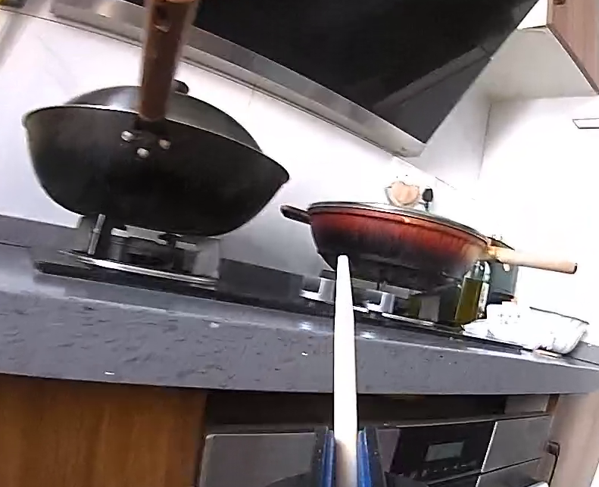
Operator: Give me the depth of the spot at pixel (53, 29).
a: 68.9 centimeters
b: 38.8 centimeters
Robot: a
Operator: How far is it from the spot at pixel (64, 456) over to the spot at pixel (439, 358)?
a: 30.7 centimeters
b: 18.6 centimeters
c: 11.3 centimeters
d: 50.7 centimeters
Robot: a
Operator: what is distance of the spot at pixel (64, 456) to the camera
a: 105.2 centimeters
b: 223.1 centimeters
c: 23.4 centimeters
d: 49.6 centimeters
Robot: c
Operator: What distance separates the spot at pixel (476, 120) from the camera?
a: 134.8 centimeters
b: 258.4 centimeters
Robot: a
Operator: Is the spot at pixel (439, 358) farther from the camera than the spot at pixel (343, 193), or is it the other way around?
a: the spot at pixel (439, 358)
b: the spot at pixel (343, 193)
Robot: b
Operator: Tell me the distance between the spot at pixel (53, 29) and the spot at pixel (343, 193).
a: 15.4 centimeters
b: 154.4 centimeters
c: 71.6 centimeters
d: 33.2 centimeters
Robot: c
